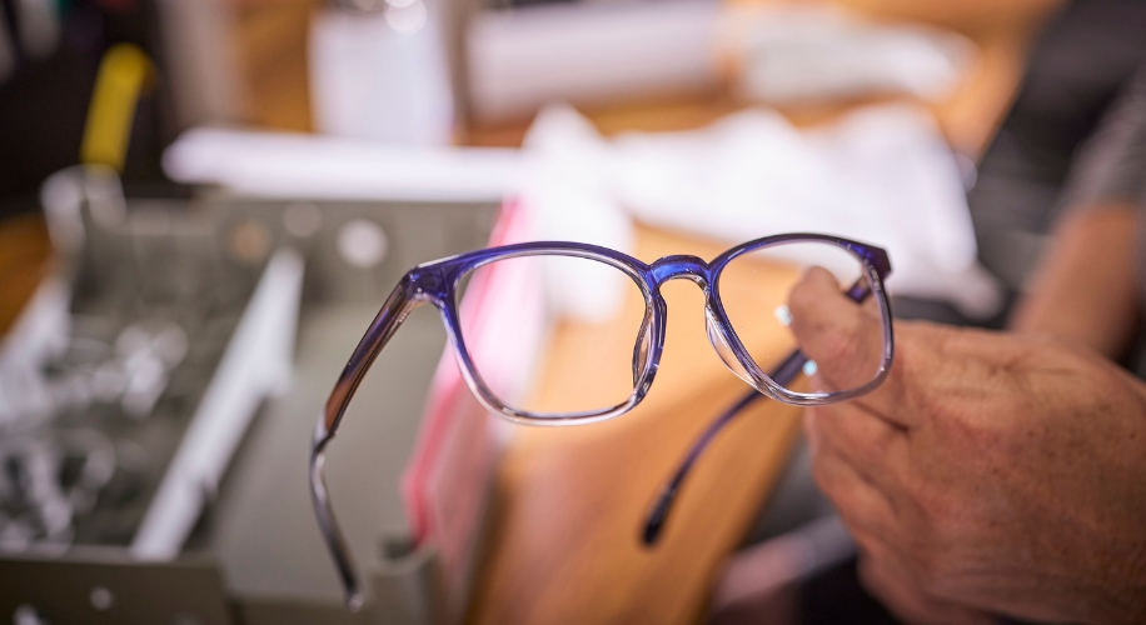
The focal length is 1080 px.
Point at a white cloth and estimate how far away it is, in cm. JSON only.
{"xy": [770, 188], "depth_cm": 56.9}
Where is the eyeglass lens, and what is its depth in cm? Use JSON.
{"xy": [777, 318], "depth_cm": 30.6}
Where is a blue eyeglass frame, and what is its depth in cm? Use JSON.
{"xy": [646, 353], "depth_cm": 28.4}
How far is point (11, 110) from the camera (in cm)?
52.6
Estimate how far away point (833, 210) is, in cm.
55.3
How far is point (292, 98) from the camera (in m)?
0.661
